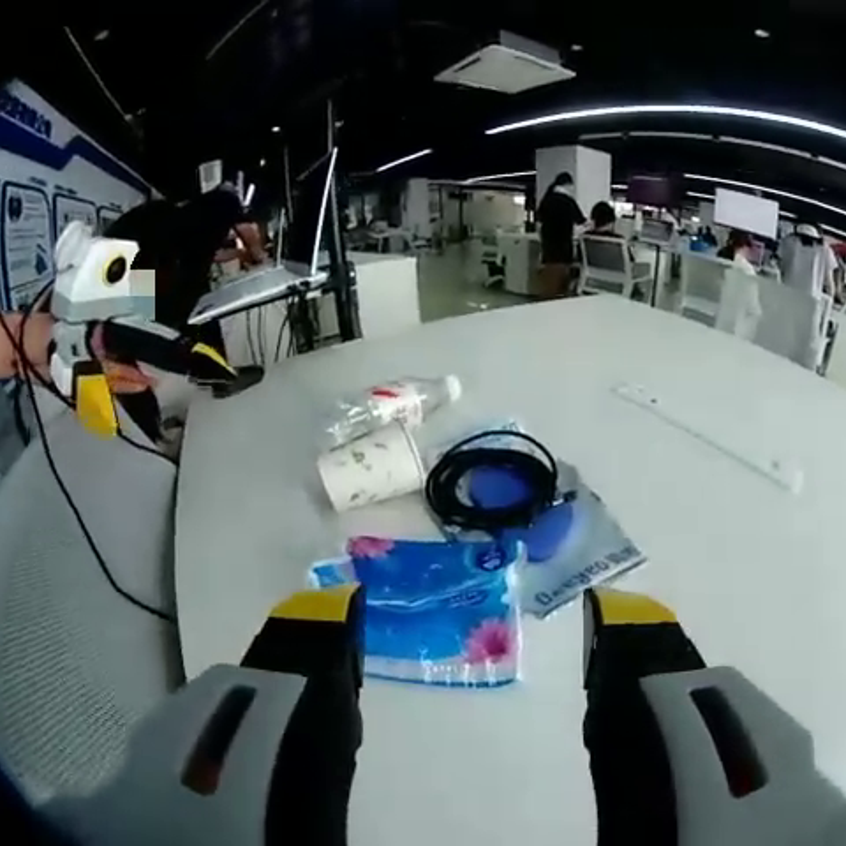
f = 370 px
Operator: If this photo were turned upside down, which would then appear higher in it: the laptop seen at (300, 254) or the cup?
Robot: the cup
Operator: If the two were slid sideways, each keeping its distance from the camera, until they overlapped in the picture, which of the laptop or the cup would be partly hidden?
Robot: the laptop
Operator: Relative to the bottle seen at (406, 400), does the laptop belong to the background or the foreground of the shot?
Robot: the background
